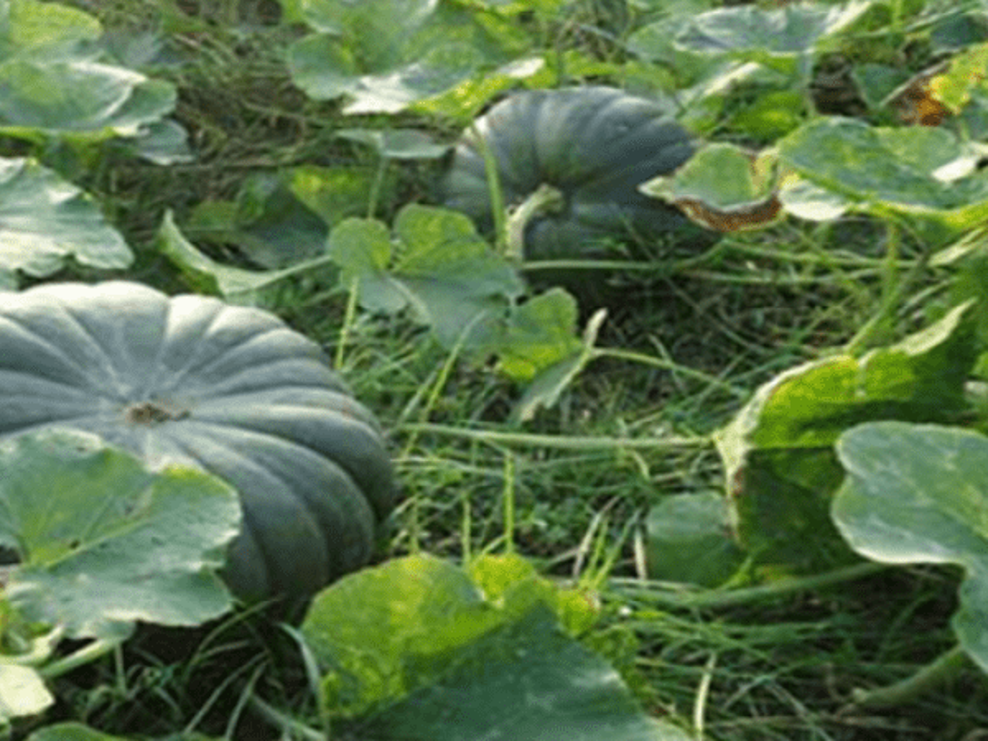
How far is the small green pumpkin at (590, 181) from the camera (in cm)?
297.1
